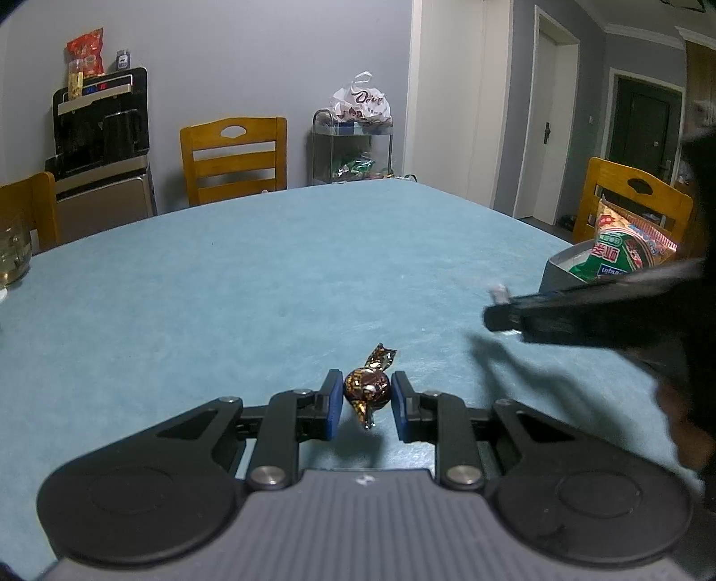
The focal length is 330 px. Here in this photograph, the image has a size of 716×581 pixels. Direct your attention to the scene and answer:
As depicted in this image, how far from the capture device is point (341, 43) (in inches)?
51.40

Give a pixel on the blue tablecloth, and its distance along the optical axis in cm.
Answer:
(269, 277), 35.5 cm

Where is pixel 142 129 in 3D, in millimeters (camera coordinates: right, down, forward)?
(-893, -676, 997)

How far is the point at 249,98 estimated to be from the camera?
123.3 cm

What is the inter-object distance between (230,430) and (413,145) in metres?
2.322

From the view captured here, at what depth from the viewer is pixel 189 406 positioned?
0.644ft

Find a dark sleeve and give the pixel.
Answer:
[697, 358]

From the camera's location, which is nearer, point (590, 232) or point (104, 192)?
point (104, 192)

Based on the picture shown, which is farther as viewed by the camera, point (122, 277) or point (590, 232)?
point (590, 232)

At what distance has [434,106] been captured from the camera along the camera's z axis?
2063 mm

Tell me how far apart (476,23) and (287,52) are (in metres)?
1.810

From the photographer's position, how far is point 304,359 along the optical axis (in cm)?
24.9

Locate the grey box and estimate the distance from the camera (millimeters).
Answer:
(559, 269), 314 millimeters

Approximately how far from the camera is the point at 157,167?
118.7cm

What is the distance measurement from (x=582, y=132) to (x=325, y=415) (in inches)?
187.55

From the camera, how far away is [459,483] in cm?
5.7

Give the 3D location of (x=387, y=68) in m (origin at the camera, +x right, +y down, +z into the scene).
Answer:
(0.137, -1.276, 1.538)

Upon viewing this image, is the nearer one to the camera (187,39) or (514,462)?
(514,462)

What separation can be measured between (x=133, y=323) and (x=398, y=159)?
2.041m

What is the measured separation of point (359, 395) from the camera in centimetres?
13.4
